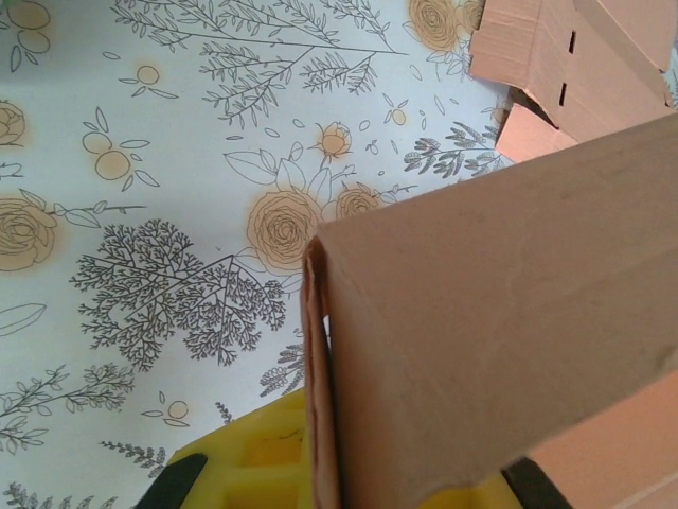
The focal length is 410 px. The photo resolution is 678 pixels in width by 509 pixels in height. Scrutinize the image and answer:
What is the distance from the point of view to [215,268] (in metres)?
0.18

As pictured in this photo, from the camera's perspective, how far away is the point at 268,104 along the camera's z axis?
199 millimetres

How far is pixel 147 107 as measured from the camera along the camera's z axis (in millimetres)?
172

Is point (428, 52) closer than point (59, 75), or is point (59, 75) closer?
point (59, 75)

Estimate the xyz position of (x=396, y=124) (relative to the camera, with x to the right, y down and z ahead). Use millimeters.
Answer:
(31, -75, 237)

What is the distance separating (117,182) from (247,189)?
0.05 metres

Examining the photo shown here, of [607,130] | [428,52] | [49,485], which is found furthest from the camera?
[607,130]

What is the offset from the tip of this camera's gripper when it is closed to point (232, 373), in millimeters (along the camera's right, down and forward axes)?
(-50, 18, 86)

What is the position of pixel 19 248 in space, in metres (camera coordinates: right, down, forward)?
(-0.116, -0.002, 0.147)

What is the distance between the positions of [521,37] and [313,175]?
0.18 meters

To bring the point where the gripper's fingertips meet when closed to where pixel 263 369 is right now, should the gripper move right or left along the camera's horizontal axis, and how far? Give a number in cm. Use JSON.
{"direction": "left", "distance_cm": 3.8}

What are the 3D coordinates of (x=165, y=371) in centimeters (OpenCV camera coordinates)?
(-7.2, 4.7, 16.7)

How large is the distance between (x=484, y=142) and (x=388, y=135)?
80mm

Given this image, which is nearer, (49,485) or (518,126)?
(49,485)

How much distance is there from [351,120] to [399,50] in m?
0.06

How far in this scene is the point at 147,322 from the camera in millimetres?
165

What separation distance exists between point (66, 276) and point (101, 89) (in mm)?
75

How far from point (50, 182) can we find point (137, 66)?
6.0cm

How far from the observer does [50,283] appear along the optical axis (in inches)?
5.92

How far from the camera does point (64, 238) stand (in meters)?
0.15

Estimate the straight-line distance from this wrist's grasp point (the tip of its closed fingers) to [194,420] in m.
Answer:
0.11

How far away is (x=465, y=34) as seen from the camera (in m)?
0.27

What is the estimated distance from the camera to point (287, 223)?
0.20 metres

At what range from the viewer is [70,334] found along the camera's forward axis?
0.499 feet

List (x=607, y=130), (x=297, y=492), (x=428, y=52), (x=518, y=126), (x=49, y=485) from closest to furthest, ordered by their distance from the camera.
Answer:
1. (x=297, y=492)
2. (x=49, y=485)
3. (x=428, y=52)
4. (x=518, y=126)
5. (x=607, y=130)

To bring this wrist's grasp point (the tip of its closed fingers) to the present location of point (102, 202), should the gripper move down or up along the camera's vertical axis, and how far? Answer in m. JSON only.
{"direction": "up", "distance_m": 0.055}

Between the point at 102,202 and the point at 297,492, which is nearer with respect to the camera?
the point at 297,492
